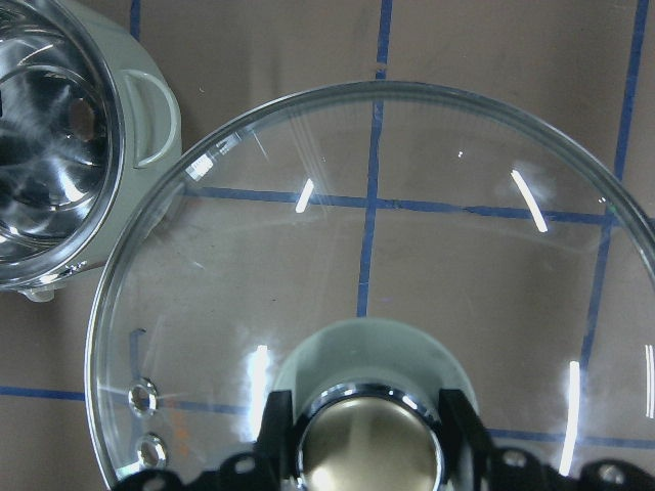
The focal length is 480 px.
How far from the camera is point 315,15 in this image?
450 millimetres

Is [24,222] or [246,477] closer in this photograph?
[246,477]

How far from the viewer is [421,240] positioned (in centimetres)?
48.0

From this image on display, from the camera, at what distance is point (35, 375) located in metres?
0.526

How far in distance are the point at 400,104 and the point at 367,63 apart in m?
0.281

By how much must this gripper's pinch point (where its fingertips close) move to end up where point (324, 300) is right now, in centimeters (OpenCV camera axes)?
(-1.7, -0.1, 33.0)

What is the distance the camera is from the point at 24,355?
1.716ft

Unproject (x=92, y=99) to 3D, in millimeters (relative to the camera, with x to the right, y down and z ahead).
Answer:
(-216, -133, 433)

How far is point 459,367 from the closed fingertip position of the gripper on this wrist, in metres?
0.036

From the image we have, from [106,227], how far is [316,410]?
0.292m

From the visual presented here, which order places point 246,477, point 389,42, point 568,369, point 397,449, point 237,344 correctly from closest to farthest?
point 246,477 → point 397,449 → point 237,344 → point 389,42 → point 568,369

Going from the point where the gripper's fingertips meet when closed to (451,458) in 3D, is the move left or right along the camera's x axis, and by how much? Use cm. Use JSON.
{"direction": "right", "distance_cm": 2.4}

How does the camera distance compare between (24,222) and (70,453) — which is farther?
(70,453)

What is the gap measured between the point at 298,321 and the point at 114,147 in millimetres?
239

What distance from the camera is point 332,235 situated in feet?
1.584

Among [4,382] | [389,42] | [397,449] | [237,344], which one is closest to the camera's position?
[397,449]

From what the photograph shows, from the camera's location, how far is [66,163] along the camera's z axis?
44.2 cm

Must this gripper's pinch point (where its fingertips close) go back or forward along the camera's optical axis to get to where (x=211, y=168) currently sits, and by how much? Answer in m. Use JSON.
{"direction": "forward", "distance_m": 0.041}

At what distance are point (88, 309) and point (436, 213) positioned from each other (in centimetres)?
38.1

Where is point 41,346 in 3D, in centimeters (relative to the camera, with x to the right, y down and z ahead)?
(-31.6, 11.1, 52.0)

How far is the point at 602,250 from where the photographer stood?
1.539ft

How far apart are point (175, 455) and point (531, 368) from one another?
1.291 ft

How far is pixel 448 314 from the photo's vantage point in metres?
0.491

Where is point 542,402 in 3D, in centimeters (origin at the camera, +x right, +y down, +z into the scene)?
(22.5, 16.6, 50.1)

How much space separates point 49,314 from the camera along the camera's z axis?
0.514 metres
